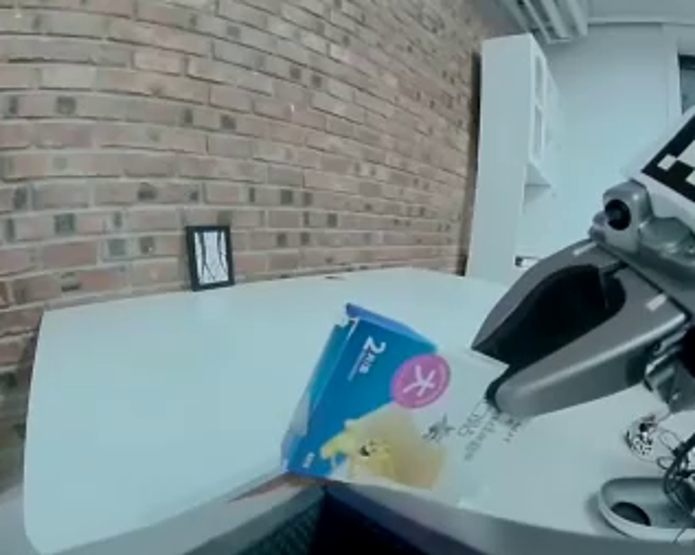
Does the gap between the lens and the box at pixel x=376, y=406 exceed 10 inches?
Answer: No.
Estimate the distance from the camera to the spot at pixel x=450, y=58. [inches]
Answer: 57 inches or so.
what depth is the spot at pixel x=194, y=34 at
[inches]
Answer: The depth is 26 inches.
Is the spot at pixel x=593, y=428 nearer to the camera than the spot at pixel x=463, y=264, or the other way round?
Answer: The spot at pixel x=593, y=428, by the look of it.
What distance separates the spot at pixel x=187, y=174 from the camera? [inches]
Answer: Looks like 28 inches.
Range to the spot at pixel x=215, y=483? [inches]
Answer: 8 inches from the camera.
